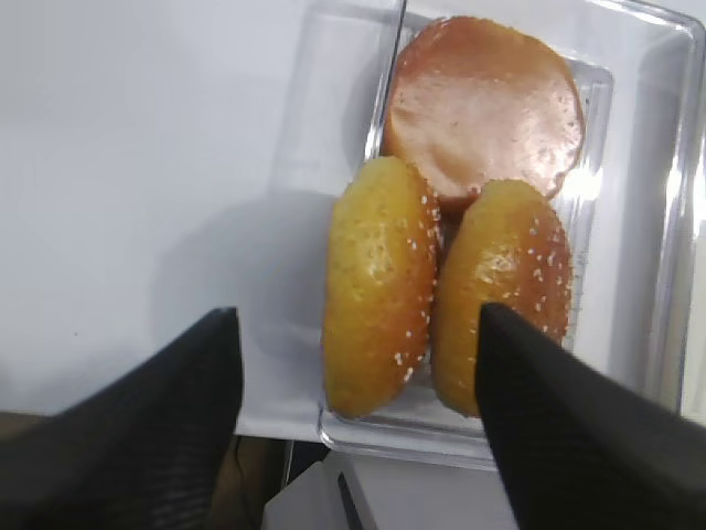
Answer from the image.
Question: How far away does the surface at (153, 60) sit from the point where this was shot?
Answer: 24.2 cm

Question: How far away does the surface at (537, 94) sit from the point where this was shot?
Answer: 24.5 cm

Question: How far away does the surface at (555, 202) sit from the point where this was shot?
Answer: 27.1 cm

